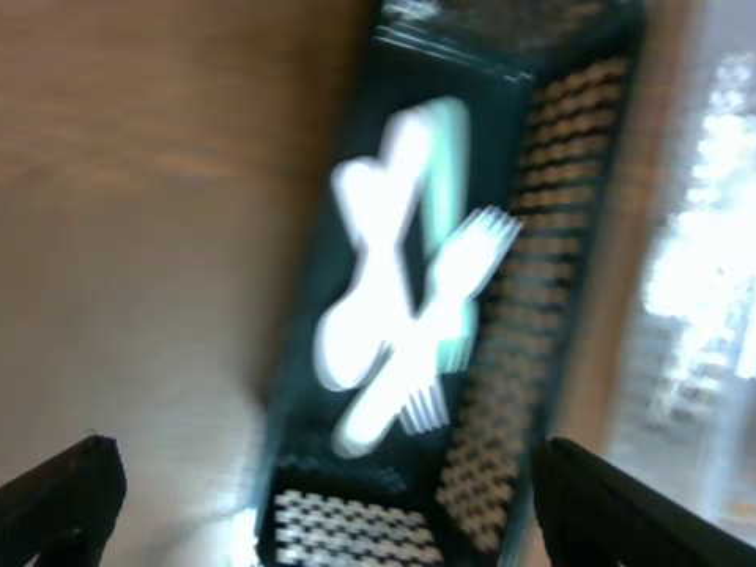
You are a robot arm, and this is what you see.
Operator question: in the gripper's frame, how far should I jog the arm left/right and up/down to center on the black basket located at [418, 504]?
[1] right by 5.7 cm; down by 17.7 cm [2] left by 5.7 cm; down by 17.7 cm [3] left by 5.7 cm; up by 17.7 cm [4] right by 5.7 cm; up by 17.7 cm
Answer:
1
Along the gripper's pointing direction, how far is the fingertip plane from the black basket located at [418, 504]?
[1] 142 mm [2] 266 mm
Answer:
1
